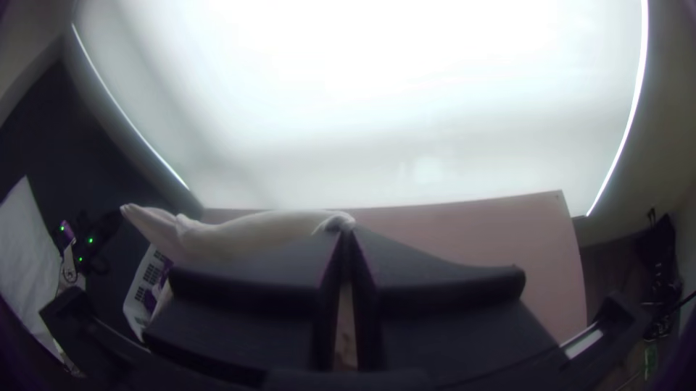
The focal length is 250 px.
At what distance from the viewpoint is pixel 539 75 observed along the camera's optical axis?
1.277 feet

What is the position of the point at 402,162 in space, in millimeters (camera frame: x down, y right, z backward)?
(-9, 145, -668)

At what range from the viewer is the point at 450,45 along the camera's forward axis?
414 millimetres

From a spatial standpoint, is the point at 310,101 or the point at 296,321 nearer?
the point at 296,321

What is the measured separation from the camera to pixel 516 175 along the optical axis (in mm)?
592

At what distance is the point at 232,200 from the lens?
1.09 m

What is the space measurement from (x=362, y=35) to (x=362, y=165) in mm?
370

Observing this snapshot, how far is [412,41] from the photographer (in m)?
0.43

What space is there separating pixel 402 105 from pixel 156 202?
1867 millimetres

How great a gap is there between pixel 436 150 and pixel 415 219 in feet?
0.61

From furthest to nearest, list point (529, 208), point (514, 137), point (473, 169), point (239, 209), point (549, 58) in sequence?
1. point (239, 209)
2. point (473, 169)
3. point (514, 137)
4. point (529, 208)
5. point (549, 58)

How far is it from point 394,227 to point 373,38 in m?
0.41

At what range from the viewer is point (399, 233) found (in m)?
0.54

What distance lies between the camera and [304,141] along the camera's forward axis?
69.6cm

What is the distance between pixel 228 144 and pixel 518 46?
877 millimetres

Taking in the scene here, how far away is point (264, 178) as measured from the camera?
88.0cm

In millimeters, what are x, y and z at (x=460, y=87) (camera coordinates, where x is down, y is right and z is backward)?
(-166, 238, -474)

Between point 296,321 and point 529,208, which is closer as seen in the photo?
point 296,321

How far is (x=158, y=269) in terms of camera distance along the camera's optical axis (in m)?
0.94

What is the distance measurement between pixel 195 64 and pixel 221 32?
15.3cm

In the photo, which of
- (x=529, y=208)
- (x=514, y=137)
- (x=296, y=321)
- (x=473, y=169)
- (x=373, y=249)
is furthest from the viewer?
(x=473, y=169)

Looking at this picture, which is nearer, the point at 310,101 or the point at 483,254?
the point at 483,254

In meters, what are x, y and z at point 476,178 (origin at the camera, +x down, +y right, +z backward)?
(0.035, 0.362, -0.640)
